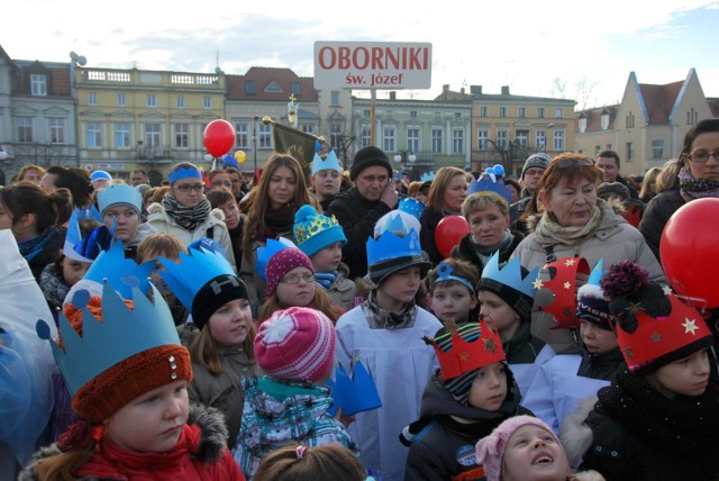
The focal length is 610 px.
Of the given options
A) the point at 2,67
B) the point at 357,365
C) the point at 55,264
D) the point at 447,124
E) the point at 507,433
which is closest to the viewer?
the point at 507,433

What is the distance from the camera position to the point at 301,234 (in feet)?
14.8

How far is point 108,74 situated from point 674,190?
179 ft

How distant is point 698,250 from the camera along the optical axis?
281cm

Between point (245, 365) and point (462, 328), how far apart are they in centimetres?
120

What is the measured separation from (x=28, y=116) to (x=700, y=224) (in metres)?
55.7

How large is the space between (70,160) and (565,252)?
53.2 m

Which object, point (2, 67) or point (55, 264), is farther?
point (2, 67)

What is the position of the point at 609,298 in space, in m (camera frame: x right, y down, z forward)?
(1.06, 0.24, 2.60)

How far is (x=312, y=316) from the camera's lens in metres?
2.78

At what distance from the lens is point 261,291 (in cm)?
482

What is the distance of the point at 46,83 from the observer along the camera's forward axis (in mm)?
50875

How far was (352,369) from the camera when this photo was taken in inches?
139

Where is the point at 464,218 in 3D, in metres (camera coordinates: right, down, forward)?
(0.89, -0.18, 5.18)

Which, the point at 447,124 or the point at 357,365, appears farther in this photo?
the point at 447,124

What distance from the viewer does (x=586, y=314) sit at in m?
2.86

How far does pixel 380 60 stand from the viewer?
7574mm

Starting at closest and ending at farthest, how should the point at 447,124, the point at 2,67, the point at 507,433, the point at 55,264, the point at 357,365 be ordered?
the point at 507,433
the point at 357,365
the point at 55,264
the point at 2,67
the point at 447,124

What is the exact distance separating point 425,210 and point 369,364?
100 inches

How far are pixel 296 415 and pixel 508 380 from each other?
3.30ft

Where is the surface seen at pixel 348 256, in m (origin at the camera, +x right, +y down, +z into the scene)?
(-0.09, 0.14, 5.12)

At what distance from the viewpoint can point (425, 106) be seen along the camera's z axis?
5938 cm

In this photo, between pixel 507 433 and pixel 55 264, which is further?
pixel 55 264
